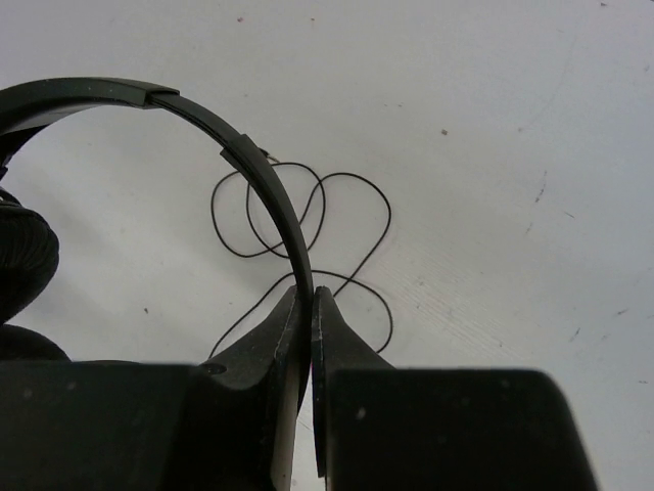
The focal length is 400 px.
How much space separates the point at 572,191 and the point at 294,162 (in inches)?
11.00

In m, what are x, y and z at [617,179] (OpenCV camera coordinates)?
(0.274, -0.068, 0.374)

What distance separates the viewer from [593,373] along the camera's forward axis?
0.351 m

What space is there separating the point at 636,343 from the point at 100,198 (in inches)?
22.71

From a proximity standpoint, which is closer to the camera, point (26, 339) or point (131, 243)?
point (26, 339)

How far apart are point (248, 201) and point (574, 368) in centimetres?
35.7

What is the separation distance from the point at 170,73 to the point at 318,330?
1.625 feet

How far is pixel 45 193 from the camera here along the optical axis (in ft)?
1.615

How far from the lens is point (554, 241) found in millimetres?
375

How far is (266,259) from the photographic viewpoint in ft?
1.394

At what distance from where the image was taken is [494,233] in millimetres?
386

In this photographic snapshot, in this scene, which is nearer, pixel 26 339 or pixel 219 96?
pixel 26 339

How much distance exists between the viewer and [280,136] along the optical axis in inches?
17.55

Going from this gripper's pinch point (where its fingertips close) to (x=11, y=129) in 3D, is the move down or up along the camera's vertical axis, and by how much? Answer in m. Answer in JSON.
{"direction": "up", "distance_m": 0.052}

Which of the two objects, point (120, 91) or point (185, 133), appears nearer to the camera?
point (120, 91)

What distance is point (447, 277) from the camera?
1.272ft

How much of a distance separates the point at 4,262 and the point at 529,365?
1.264ft

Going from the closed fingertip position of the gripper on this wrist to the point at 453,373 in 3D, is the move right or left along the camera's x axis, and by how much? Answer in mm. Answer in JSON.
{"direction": "right", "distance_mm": 17}

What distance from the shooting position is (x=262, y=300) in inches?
16.40

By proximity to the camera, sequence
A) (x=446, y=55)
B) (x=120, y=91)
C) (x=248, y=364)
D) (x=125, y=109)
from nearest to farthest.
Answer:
(x=248, y=364) < (x=120, y=91) < (x=446, y=55) < (x=125, y=109)

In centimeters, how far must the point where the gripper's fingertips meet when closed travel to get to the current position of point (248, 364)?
7.3

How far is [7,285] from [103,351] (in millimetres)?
339

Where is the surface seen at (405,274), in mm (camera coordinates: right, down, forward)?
(77, 23, 396)

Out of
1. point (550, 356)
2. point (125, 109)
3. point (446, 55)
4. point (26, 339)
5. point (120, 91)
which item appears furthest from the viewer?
point (125, 109)

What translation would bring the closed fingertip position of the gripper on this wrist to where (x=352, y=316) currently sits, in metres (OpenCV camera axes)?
(0.031, 0.048, 0.249)

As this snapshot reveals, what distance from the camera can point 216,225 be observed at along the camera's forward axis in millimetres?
441

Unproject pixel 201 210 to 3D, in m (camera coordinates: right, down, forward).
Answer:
(-0.141, -0.046, 0.448)
